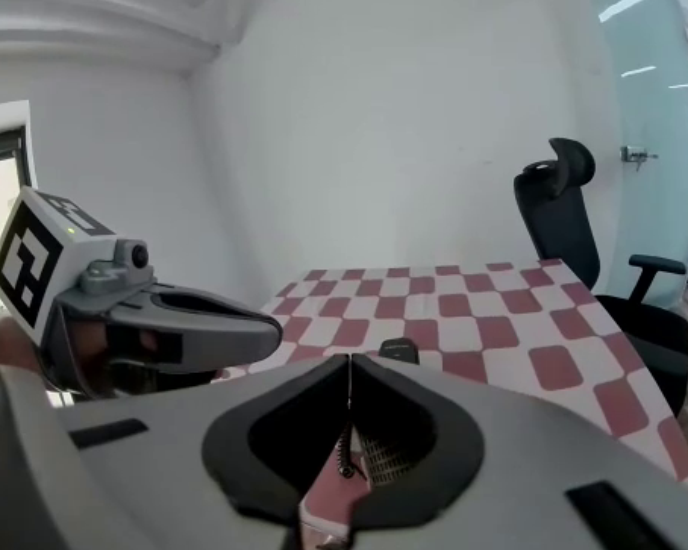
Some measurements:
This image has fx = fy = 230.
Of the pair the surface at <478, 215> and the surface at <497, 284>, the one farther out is the surface at <478, 215>.
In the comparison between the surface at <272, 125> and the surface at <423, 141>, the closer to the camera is the surface at <423, 141>.
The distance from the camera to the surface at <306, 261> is 56.3 inches.
